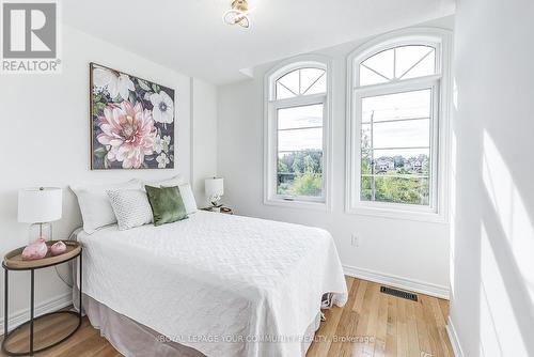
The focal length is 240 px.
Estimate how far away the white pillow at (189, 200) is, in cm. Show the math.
Edges: (184, 183), (193, 213)
Real span ≈ 34.4 cm
Apparent span = √((193 − 184)² + (213 − 183)²) = 31 px
Depth = focal length × real span / apparent span = 240 × 34.4 / 31 = 266.3 cm
